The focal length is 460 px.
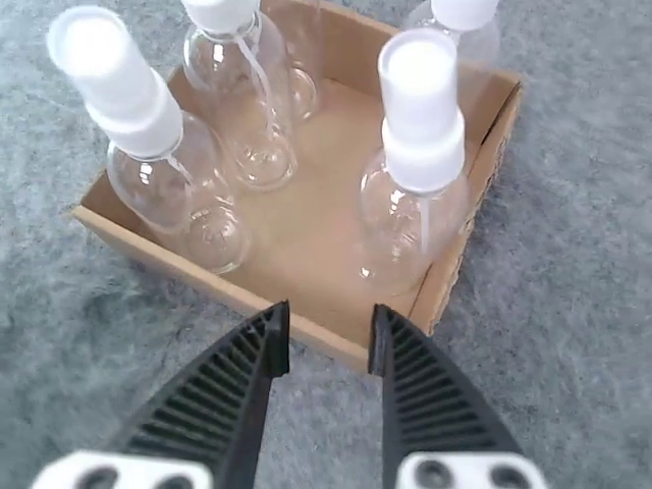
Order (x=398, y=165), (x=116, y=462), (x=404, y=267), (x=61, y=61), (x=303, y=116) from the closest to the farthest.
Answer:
(x=116, y=462) < (x=61, y=61) < (x=398, y=165) < (x=404, y=267) < (x=303, y=116)

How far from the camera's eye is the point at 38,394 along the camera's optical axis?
0.219 m

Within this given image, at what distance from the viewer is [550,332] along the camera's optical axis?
0.239 metres

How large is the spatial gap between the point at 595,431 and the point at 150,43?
34.2 centimetres

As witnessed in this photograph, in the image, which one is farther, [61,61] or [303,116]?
[303,116]

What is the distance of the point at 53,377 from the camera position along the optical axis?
0.730 ft

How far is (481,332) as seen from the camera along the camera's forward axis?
0.237 meters

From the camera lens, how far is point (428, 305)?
0.671 ft

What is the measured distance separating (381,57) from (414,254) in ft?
0.302

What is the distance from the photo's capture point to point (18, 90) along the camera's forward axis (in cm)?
28.7

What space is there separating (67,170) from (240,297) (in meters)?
0.157

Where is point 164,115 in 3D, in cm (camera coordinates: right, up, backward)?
(-5.1, 3.9, -13.8)

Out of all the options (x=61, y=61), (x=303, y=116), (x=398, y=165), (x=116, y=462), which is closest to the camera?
(x=116, y=462)

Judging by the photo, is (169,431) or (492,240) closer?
(169,431)

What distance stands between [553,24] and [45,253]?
35.4 centimetres

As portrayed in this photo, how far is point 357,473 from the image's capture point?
21.2 cm

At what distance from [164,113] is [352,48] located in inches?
6.01

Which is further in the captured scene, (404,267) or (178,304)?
(178,304)

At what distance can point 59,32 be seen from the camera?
0.110 metres

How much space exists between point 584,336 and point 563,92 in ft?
0.525

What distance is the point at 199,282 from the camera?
19.8 centimetres

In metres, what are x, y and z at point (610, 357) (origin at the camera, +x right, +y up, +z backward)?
(0.140, -0.057, -0.235)

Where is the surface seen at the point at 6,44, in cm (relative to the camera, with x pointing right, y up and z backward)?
(-21.8, 13.3, -30.1)
